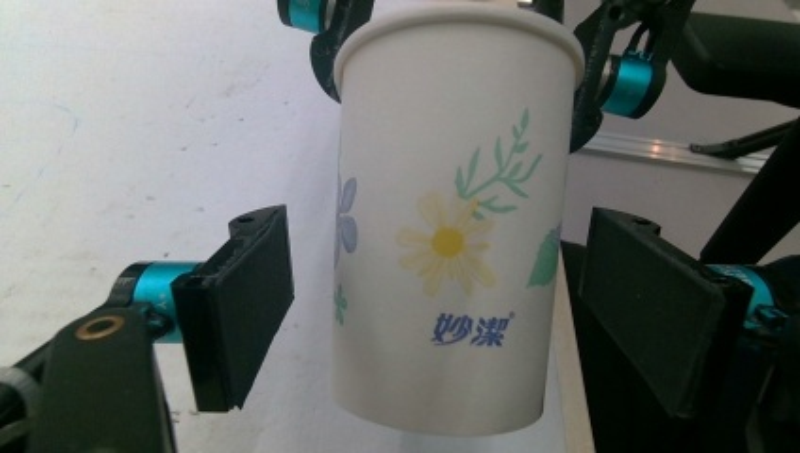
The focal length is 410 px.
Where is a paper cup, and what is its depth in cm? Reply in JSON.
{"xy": [459, 70], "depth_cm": 7.0}
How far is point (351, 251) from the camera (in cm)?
7.9
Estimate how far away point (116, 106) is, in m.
0.29
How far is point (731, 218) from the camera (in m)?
0.41
